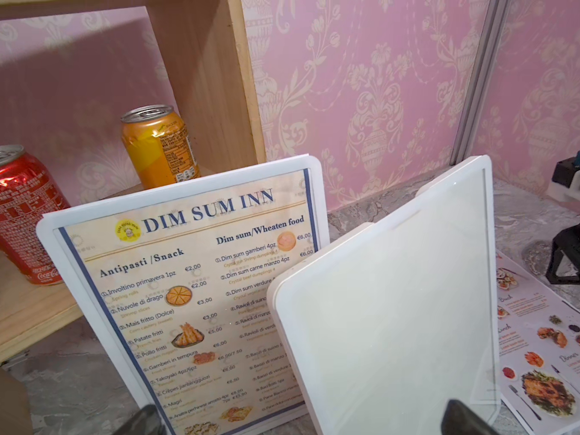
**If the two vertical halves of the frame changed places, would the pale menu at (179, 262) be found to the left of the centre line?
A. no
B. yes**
A

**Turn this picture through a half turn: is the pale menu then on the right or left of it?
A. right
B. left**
A

